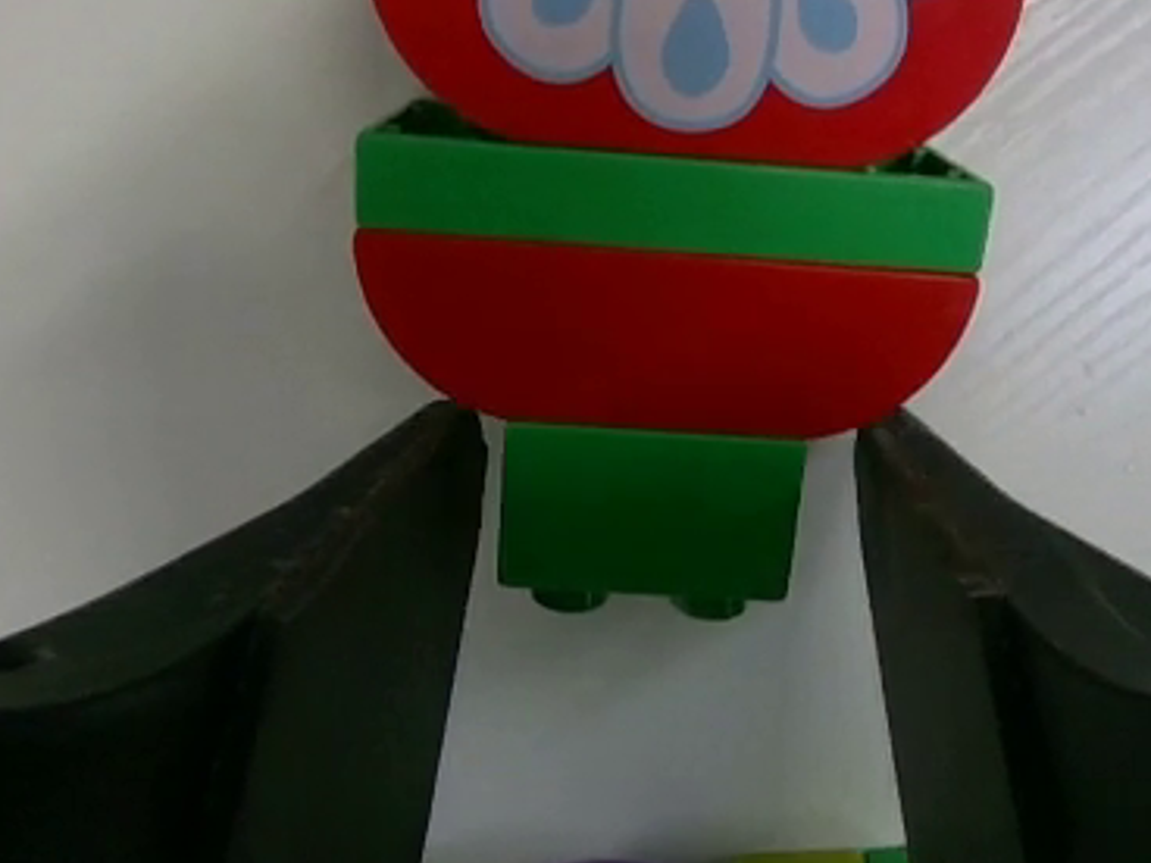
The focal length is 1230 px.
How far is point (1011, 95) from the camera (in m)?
0.15
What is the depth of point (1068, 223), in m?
0.16
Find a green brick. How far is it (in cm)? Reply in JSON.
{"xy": [439, 176], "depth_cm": 11.9}
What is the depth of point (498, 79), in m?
0.12
